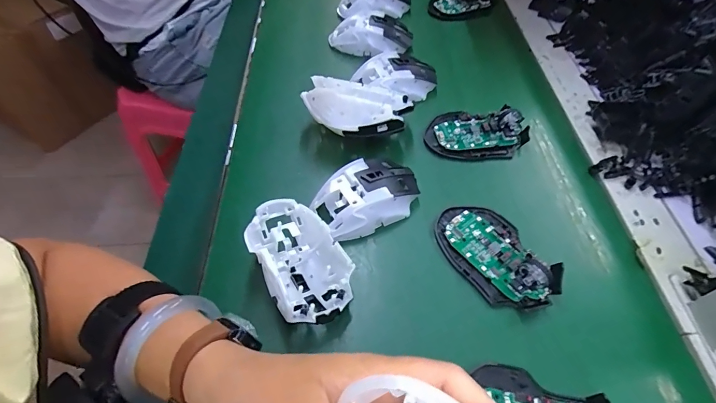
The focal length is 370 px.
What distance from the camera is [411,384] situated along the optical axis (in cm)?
15.0

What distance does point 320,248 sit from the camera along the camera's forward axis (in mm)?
332

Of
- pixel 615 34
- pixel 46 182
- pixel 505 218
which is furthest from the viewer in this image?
pixel 46 182

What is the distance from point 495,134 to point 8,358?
0.434 meters

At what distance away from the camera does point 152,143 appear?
1130 millimetres

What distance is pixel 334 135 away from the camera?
423mm

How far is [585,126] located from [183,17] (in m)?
0.754

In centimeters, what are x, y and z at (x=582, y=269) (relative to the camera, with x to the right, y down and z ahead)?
(20.5, 6.2, 34.0)

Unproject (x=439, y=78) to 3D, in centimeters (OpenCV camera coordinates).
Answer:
(10.8, -16.2, 49.2)

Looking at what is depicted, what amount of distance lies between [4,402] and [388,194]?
0.912 feet

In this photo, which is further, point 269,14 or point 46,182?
point 46,182

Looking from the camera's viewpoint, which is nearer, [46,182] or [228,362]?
[228,362]

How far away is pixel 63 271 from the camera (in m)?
0.261

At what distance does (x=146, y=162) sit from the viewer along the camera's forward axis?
4.314 ft

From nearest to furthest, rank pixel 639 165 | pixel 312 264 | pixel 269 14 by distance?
1. pixel 312 264
2. pixel 639 165
3. pixel 269 14

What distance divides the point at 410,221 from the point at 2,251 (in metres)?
0.297

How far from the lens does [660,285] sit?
0.327m

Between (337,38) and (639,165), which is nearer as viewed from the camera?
(639,165)

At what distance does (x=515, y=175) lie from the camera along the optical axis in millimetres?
390

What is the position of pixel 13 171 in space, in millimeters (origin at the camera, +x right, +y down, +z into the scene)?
(-1333, -117, 1440)

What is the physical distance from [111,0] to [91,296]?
71.5 cm

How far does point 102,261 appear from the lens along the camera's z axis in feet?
0.882

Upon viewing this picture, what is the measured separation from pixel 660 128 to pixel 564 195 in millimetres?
145
